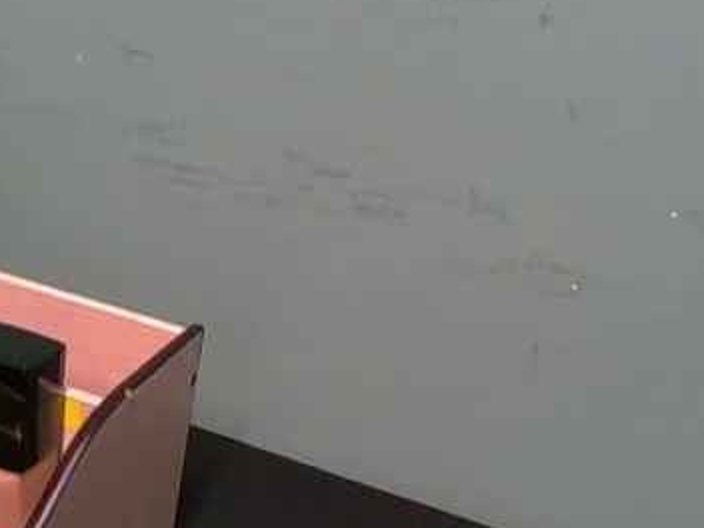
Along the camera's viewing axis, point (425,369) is 0.473 m out.
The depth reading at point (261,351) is 0.498 m.
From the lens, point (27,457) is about 0.259 m away.
